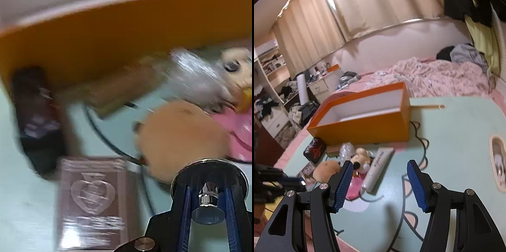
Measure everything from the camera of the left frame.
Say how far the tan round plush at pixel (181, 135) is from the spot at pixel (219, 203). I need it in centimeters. about 4.8 cm
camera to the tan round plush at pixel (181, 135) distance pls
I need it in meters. about 0.142 m
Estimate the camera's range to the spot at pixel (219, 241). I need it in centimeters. about 13.9 cm
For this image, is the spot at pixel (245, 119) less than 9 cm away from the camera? no
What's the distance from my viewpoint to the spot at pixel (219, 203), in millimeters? about 104 mm
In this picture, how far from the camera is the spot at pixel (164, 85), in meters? about 0.203 m
